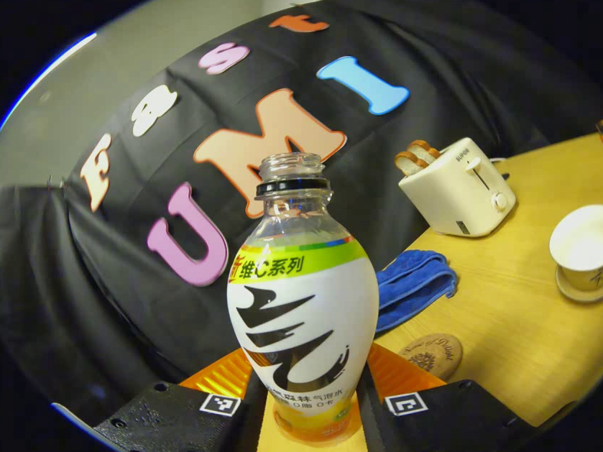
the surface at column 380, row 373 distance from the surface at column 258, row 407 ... 6 centimetres.
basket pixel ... Not in this picture.
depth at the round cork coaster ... 17 centimetres.
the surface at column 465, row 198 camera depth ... 29 centimetres.
